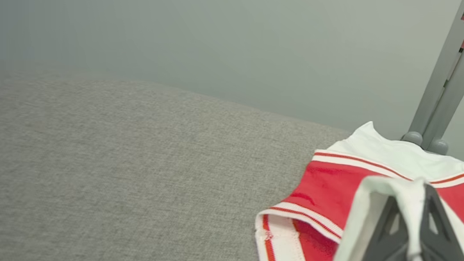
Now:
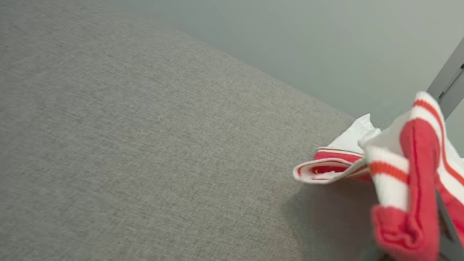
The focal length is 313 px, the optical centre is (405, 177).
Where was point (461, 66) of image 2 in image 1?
[459, 50]
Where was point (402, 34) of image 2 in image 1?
[387, 26]
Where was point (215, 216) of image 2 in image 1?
out of view
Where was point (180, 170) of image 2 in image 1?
[107, 258]
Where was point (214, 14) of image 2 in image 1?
[183, 52]
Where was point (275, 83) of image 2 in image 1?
[242, 112]
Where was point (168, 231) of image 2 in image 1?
out of view
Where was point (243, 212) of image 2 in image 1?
out of view
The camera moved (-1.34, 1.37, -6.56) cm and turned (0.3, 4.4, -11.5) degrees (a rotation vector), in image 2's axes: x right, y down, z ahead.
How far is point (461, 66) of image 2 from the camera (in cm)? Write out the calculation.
Same point in image 1: (459, 50)
Lens distortion: small
Without the rotation = (459, 50) rotated by (-0.3, -4.4, 11.5) degrees = (458, 64)
Shift in x = 458 − 461 = -3 px, too small to triangulate
Depth ≈ 62.5 cm
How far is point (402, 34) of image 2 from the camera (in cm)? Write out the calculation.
Same point in image 1: (387, 26)
Lens distortion: small
Without the rotation = (387, 26) rotated by (-0.3, -4.4, 11.5) degrees = (393, 24)
Shift in y = 24 − 34 = -10 px
Pixels from centre = 24 − 177 = -153 px
Depth = (focal length × move down − pixels from centre × move ahead) ÷ shift = (313 × 1.37 − (-153) × (-6.56)) ÷ (-10) = (428.81 − 1003.68) ÷ (-10) = -574.87 ÷ (-10) = 57.5 cm
